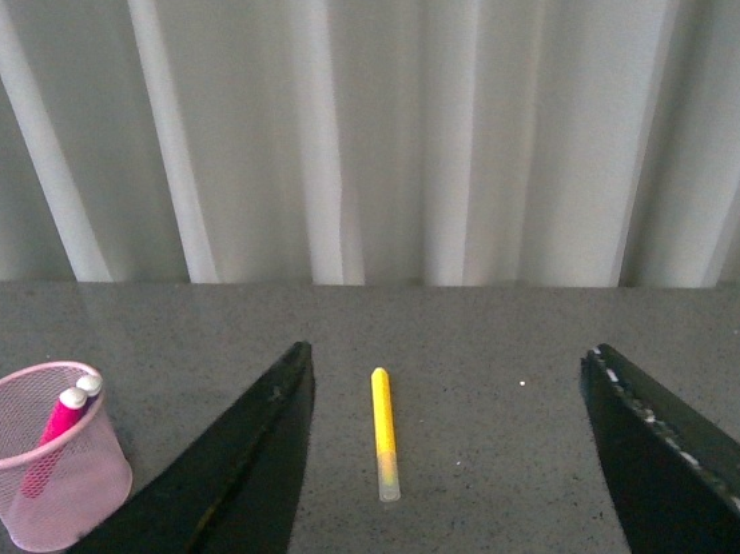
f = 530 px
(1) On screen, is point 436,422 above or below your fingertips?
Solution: Below
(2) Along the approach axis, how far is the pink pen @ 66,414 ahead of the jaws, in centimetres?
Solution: About 15.2 cm
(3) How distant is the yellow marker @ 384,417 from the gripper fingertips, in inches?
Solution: About 15.0 in
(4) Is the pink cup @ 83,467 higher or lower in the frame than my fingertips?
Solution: Lower
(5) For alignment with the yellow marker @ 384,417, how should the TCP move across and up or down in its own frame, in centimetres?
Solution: 2.0 cm left, 29.1 cm down
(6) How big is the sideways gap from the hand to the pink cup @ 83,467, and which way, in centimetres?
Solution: 21.8 cm left
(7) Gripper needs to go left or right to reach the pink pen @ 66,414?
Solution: Left
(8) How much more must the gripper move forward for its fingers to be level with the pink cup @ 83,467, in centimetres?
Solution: About 15.2 cm
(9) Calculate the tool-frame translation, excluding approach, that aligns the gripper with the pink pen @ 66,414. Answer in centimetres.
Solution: 21.4 cm left, 18.7 cm down
